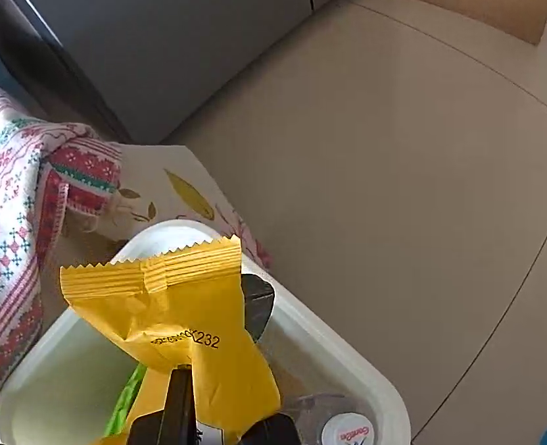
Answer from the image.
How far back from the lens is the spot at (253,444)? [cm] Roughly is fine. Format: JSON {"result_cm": 8}
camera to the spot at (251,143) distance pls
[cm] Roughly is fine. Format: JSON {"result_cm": 61}
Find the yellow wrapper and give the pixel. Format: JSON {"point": [185, 308]}
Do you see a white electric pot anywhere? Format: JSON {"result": false}
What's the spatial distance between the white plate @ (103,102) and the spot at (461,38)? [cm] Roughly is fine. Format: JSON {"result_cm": null}
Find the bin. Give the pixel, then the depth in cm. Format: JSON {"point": [331, 363], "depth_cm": 23}
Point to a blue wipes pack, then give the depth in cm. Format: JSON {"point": null, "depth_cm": null}
